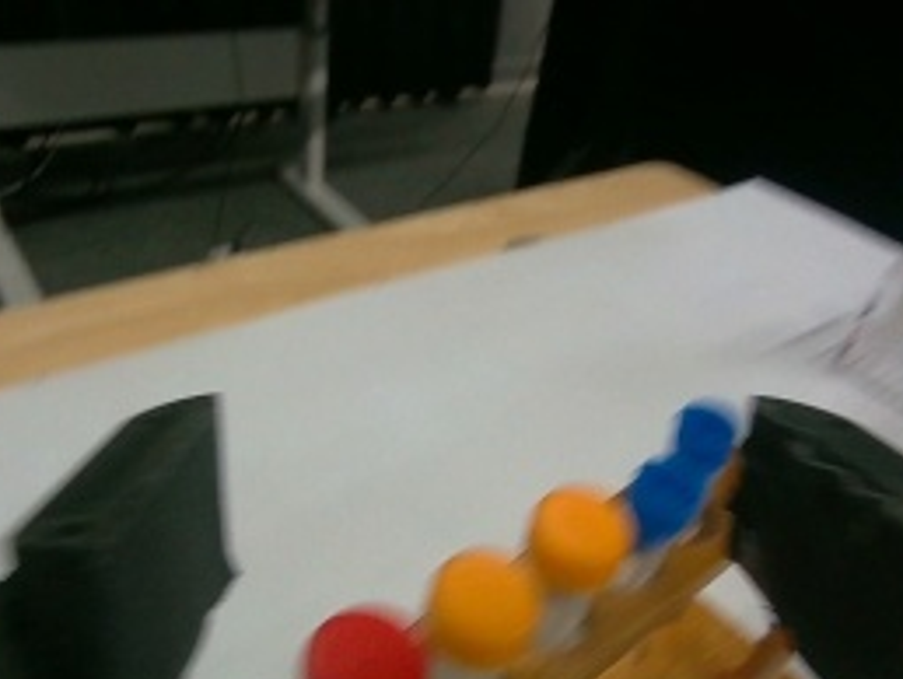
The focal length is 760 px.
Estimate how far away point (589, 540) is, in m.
0.15
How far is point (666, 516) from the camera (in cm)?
17.2
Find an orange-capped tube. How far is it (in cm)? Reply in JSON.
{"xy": [484, 610], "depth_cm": 13.9}
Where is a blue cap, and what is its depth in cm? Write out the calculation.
Location: (663, 495)
Edges: (660, 458), (677, 533)
Size in the image = √((677 − 660)² + (533 − 458)²) = 77 px
Actual size ≈ 1.8 cm
Distance from the camera = focal length × actual size / size in the image = 760 × 1.8 / 77 = 17.8 cm
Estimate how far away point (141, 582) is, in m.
0.07
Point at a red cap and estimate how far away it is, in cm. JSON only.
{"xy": [365, 656], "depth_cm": 12.6}
